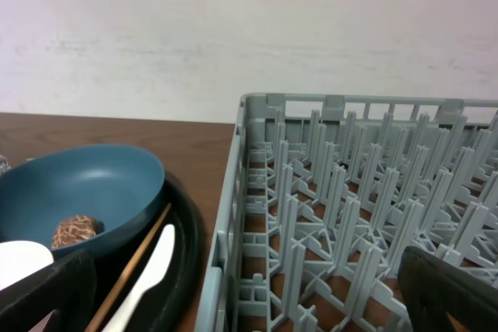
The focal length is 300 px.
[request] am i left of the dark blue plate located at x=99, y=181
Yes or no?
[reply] no
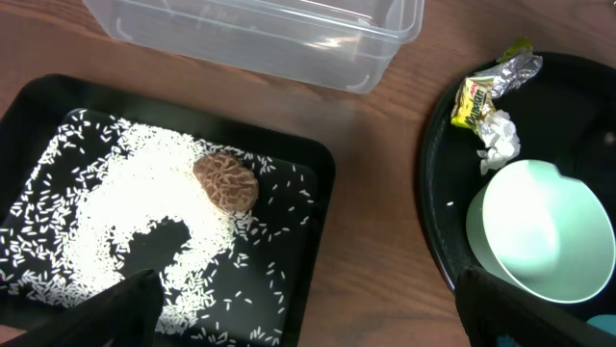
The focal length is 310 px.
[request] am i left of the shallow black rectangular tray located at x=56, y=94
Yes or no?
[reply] no
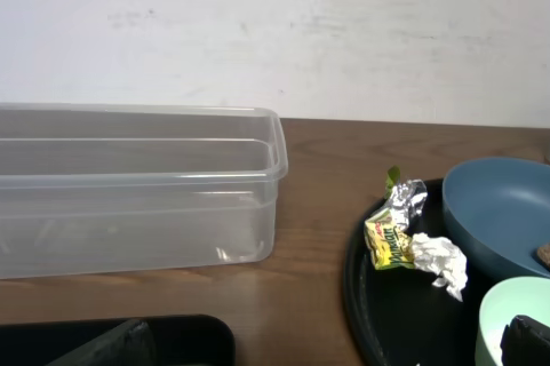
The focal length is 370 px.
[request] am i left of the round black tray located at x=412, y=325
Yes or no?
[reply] yes
